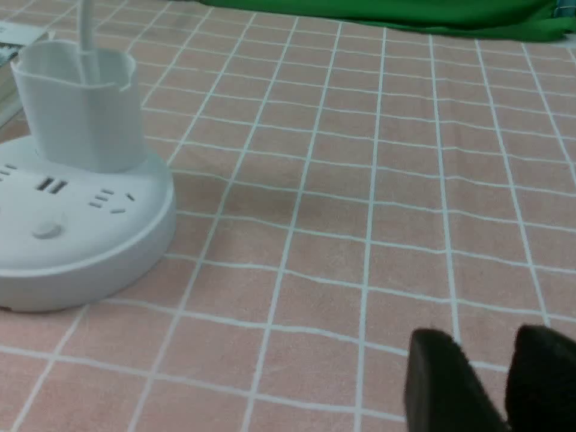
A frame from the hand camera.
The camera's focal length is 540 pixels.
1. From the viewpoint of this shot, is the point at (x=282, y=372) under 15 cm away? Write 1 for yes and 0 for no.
0
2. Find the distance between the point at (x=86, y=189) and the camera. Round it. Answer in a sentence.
The distance from the camera to the point at (x=86, y=189) is 30 cm.
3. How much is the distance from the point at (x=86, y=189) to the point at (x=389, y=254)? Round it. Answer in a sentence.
The point at (x=389, y=254) lies at a distance from the point at (x=86, y=189) of about 18 cm.
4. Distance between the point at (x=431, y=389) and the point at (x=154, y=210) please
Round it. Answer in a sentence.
A string stretched from the point at (x=431, y=389) to the point at (x=154, y=210) would measure 23 cm.
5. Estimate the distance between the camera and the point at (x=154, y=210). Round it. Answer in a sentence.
The distance from the camera to the point at (x=154, y=210) is 30 cm.
